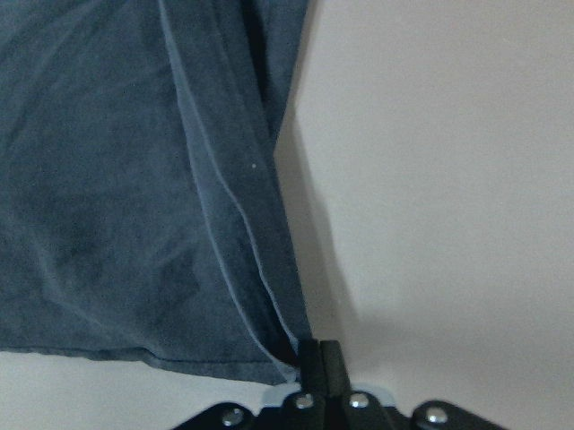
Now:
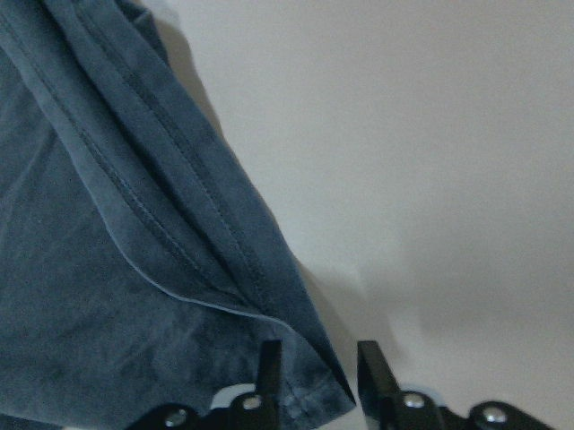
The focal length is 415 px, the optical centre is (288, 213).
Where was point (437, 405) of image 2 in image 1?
on the gripper
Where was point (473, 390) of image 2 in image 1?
out of view
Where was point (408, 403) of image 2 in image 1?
on the gripper
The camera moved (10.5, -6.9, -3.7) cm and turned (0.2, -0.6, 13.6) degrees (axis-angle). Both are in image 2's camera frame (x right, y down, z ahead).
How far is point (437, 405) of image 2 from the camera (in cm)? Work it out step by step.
In image 1: it moves with the camera, so can't triangulate
Depth by eye ≈ 10.6 cm
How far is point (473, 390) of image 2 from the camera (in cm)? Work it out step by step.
In image 1: out of view, so can't triangulate
Depth by eye ≈ 17.8 cm
